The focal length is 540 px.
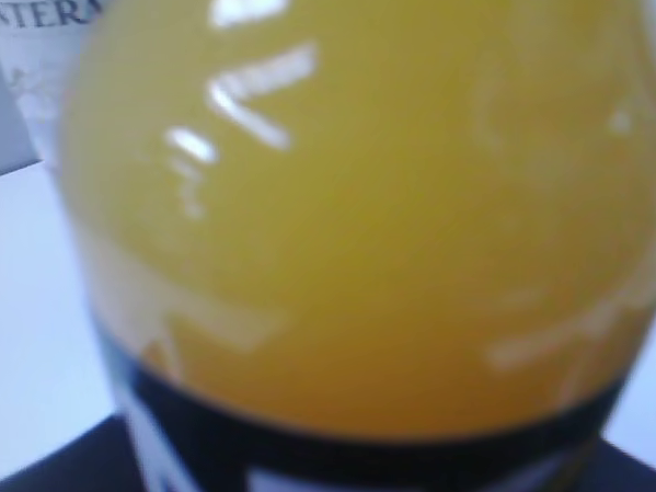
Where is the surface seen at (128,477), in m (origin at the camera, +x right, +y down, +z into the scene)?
(-0.025, 0.029, 0.068)

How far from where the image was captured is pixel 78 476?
68mm

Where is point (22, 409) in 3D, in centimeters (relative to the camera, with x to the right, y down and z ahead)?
(-10.9, 5.8, 19.5)

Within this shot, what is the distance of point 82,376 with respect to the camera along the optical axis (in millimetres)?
201

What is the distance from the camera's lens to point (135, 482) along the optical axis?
6.8cm

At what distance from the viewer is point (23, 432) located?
188mm

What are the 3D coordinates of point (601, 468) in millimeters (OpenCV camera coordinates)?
(35, 29, 71)

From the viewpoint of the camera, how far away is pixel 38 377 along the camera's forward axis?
0.668 ft

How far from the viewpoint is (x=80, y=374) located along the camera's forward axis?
0.202 m

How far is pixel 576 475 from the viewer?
0.069m

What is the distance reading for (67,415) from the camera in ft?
0.629

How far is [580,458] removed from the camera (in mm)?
75
